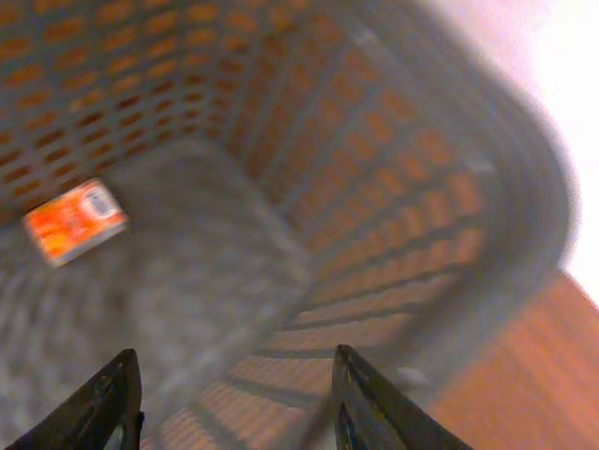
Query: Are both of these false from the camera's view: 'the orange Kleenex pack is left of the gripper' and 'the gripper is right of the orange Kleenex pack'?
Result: no
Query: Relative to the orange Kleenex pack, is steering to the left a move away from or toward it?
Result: toward
